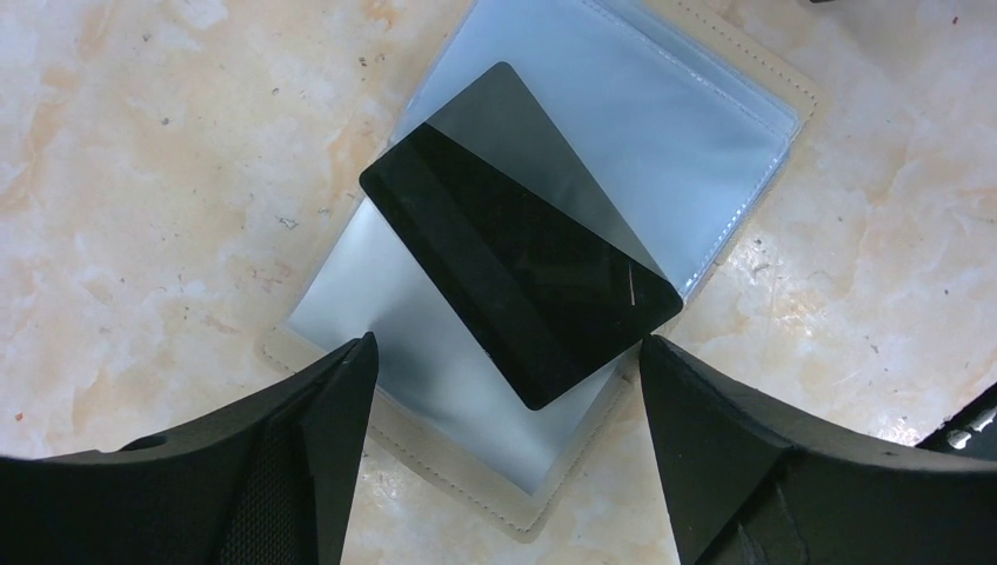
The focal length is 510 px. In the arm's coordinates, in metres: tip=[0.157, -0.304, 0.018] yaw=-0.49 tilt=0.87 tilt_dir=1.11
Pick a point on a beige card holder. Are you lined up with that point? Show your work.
Beige card holder: at (517, 509)
Spot straight below the gripper: (506, 348)
Error right in the picture: about 0.004 m
Error up in the picture: about -0.051 m
Picture right, in the arm's axes = (cos(yaw), sin(yaw)) = (cos(-0.49), sin(-0.49)) = (0.882, -0.471)
Picture up, in the arm's axes = (-sin(yaw), cos(yaw)) = (0.471, 0.882)
Move = error right * picture right + error up * picture up = 0.004 * (0.882, -0.471) + (-0.051) * (0.471, 0.882) = (-0.020, -0.047) m
Goal = tip + move = (0.157, -0.304) + (-0.020, -0.047) = (0.137, -0.351) m
Distance to move = sqrt((-0.020)^2 + (-0.047)^2) = 0.051 m
Lined up (within 0.02 m)? 0.051 >= 0.02, so no
